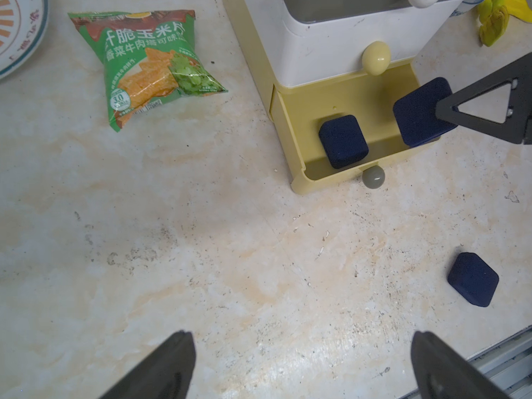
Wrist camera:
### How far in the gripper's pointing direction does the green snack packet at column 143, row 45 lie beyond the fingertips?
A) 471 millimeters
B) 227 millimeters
B) 227 millimeters

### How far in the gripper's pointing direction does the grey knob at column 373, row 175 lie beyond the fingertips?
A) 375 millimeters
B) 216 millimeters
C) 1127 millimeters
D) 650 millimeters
B) 216 millimeters

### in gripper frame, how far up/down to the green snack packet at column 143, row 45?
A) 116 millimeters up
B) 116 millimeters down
A) 116 millimeters up

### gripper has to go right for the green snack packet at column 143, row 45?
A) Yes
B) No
B) No

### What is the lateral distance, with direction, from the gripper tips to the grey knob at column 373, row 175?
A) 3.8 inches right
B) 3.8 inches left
A) 3.8 inches right

